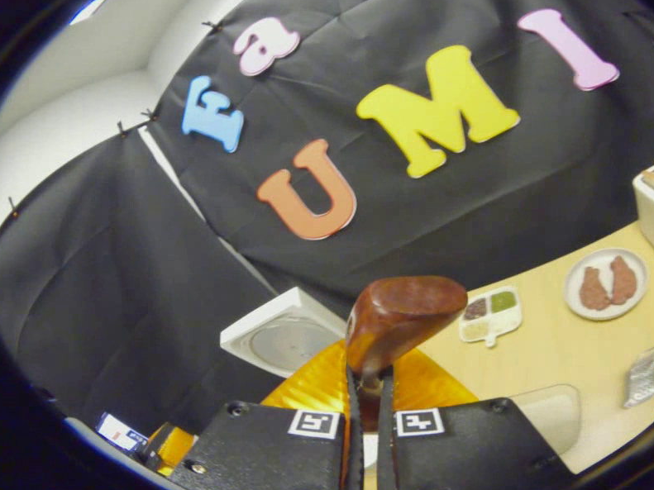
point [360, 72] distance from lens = 58.3 cm.
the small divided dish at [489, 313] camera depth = 54.9 cm.
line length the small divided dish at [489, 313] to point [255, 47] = 117.0 cm.
